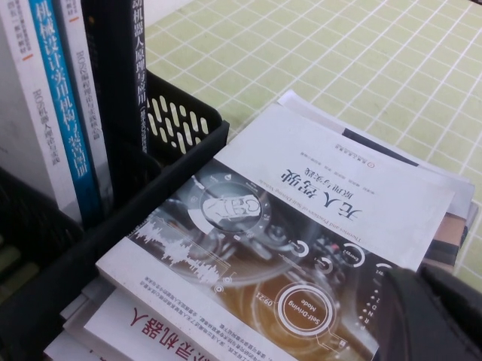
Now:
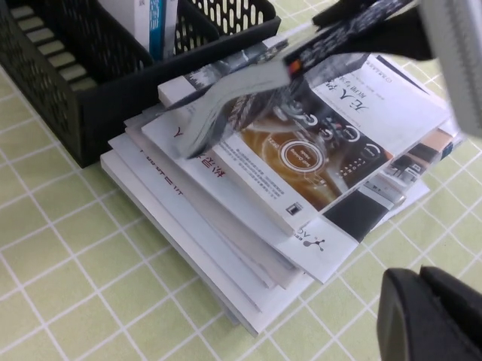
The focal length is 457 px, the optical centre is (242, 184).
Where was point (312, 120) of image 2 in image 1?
[301, 249]
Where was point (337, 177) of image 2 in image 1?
[359, 330]
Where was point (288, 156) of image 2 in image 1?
[288, 315]
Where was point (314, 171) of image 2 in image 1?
[327, 329]
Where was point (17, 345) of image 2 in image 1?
out of view
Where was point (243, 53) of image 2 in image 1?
[194, 179]
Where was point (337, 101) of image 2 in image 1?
[322, 212]
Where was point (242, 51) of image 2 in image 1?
[193, 177]
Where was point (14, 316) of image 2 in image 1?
out of view
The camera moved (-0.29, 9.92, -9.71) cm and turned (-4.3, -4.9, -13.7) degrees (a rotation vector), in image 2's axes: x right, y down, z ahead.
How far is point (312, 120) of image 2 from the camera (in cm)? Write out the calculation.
Same point in image 1: (301, 249)
Lens distortion: small
Corrected for the turn = (301, 249) rotated by (4.3, 4.9, 13.7) degrees = (327, 232)
Shift in y = 232 - 120 = 112 px
Pixels from centre = 232 - 184 = 48 px
Depth = (focal length * move down - pixels from centre * move ahead) / shift = (457 * 9.92 - 48 * (-9.71)) / 112 = (4533.44 - (-466.08)) / 112 = 4999.52 / 112 = 44.6 cm
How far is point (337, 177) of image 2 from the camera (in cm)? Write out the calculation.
Same point in image 1: (359, 330)
Lens distortion: small
Corrected for the turn = (359, 330) rotated by (4.3, 4.9, 13.7) degrees = (364, 324)
Shift in y = 324 - 177 = 147 px
Pixels from centre = 324 - 184 = 140 px
Depth = (focal length * move down - pixels from centre * move ahead) / shift = (457 * 9.92 - 140 * (-9.71)) / 147 = (4533.44 - (-1359.4)) / 147 = 5892.84 / 147 = 40.1 cm
